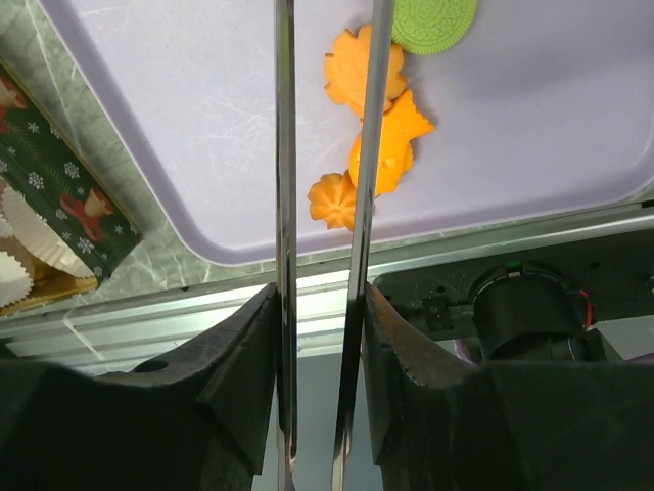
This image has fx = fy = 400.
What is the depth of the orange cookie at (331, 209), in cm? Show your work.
Actual size ~ 3.7 cm
Edge pixels: (331, 174), (331, 228)
Apparent size = 228 - 174 = 54 px
Distance from the camera = focal length * actual size / apparent size = 400 * 3.7 / 54 = 27.4 cm
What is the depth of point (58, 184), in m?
0.26
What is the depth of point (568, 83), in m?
0.21
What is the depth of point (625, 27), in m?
0.19
